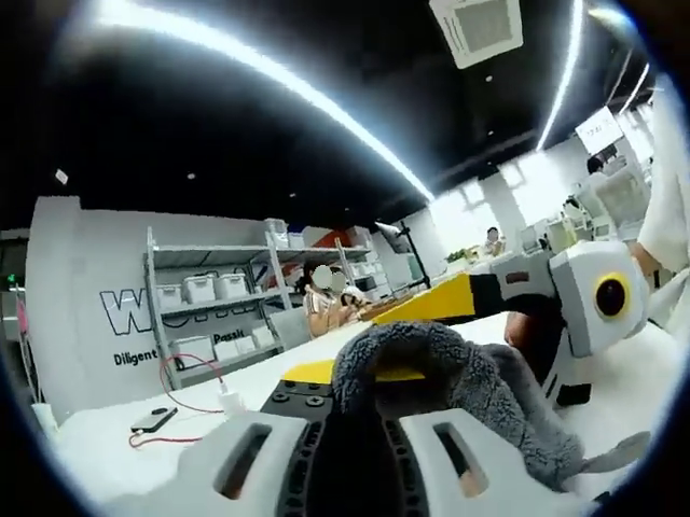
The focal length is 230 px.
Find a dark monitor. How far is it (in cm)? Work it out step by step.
Location: (394, 236)
Edges: (385, 224), (405, 253)
Size in pixels = √((405 − 385)² + (253 − 224)²) = 35 px
Actual size ≈ 35.0 cm
Depth = focal length × actual size / size in pixels = 230 × 35.0 / 35 = 230.0 cm
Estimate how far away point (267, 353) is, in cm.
239.7
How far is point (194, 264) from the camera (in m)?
2.184
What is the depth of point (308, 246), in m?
4.329
